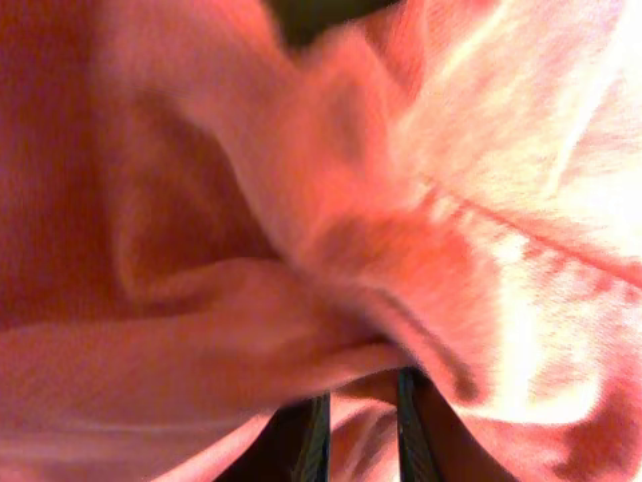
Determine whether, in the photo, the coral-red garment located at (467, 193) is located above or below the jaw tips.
above

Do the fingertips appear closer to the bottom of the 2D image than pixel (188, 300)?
yes

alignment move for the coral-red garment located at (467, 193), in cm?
right 2.4, up 4.0

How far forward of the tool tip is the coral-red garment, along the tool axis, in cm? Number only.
2.2

